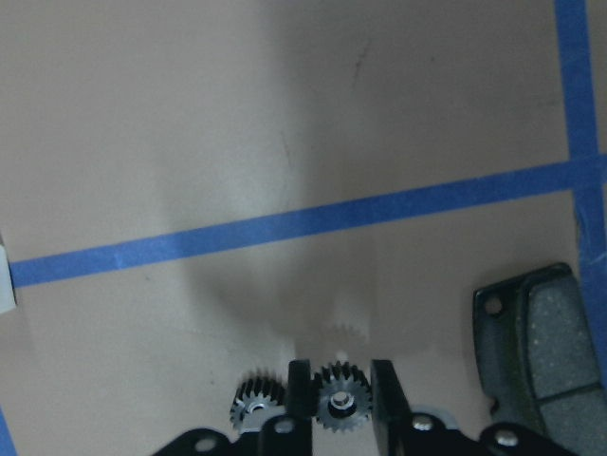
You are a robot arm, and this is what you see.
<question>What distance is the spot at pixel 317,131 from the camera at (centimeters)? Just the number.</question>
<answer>15.4</answer>
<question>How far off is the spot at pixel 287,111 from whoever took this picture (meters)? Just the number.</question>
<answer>0.153</answer>
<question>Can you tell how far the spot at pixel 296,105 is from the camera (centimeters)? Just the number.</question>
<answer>15.3</answer>
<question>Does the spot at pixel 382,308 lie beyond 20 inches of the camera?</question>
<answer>No.</answer>
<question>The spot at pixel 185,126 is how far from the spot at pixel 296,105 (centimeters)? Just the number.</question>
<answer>4.0</answer>
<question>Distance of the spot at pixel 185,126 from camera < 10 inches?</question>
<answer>Yes.</answer>
